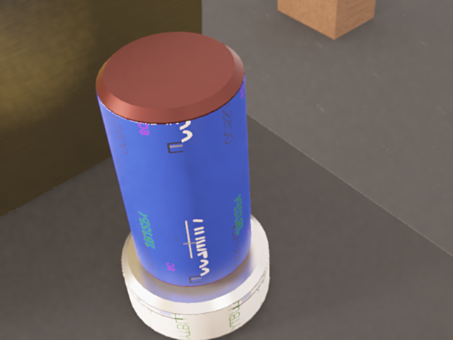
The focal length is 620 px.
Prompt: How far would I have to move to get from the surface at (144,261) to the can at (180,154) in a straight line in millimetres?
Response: 93mm

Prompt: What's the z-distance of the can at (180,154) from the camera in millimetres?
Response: 266mm

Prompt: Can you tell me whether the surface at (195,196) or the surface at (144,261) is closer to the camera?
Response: the surface at (195,196)

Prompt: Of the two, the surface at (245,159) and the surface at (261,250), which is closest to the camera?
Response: the surface at (245,159)

